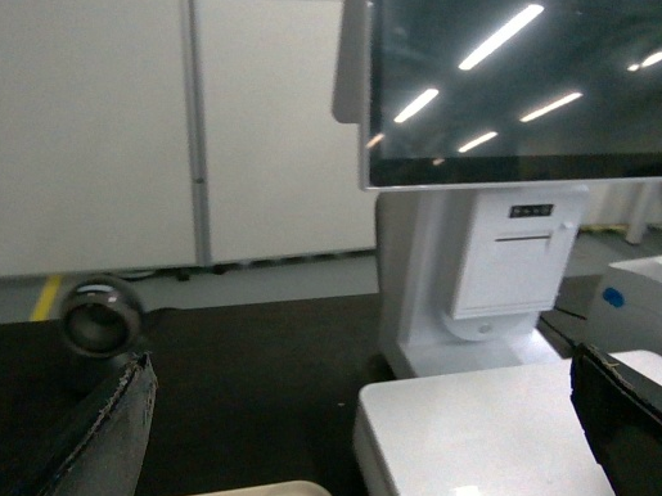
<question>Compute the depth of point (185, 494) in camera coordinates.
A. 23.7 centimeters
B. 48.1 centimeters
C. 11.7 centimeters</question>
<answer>B. 48.1 centimeters</answer>
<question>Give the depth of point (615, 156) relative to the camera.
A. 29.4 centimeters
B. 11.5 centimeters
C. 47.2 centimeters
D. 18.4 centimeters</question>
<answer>C. 47.2 centimeters</answer>
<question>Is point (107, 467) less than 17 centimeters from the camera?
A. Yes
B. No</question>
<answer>A. Yes</answer>
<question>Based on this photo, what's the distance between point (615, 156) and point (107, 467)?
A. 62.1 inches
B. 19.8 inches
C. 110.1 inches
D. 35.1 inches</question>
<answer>B. 19.8 inches</answer>
